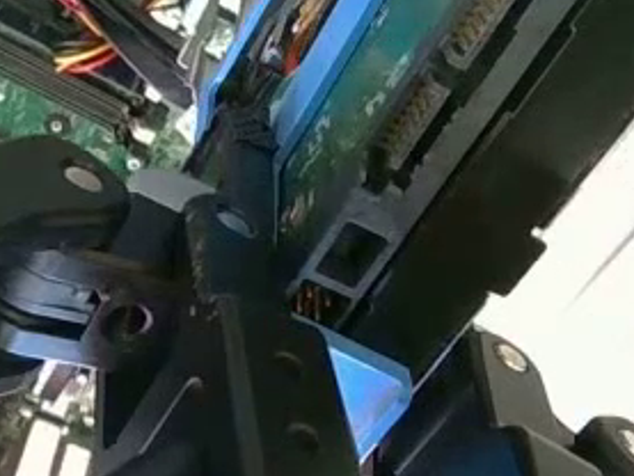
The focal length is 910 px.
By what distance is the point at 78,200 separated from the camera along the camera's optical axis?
105 mm

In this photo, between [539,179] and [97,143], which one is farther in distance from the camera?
[97,143]

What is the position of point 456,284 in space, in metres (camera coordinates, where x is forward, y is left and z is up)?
(0.120, -0.018, -0.006)

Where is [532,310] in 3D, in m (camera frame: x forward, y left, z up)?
(0.486, -0.113, -0.038)

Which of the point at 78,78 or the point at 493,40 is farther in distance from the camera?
the point at 78,78

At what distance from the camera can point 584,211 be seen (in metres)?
0.458

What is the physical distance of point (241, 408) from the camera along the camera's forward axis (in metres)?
0.080

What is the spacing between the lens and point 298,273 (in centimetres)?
12.1

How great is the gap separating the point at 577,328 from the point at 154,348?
418 millimetres

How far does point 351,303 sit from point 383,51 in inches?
1.35

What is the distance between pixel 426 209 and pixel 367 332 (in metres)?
0.020

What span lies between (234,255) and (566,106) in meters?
0.043

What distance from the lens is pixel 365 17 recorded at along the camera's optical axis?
133 mm

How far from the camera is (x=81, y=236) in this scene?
0.106 meters

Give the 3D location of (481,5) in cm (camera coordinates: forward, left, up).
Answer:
(10.7, -1.9, 2.7)

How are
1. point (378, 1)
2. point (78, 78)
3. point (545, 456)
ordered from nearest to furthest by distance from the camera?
point (545, 456), point (378, 1), point (78, 78)

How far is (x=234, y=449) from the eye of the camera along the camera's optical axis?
0.076 m

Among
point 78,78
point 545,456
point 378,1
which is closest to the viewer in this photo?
point 545,456

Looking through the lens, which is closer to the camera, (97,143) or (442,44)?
(442,44)

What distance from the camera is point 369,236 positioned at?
119 millimetres

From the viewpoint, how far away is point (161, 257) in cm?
11.5

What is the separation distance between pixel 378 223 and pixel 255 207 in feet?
0.072

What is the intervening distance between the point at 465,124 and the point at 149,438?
0.171 ft
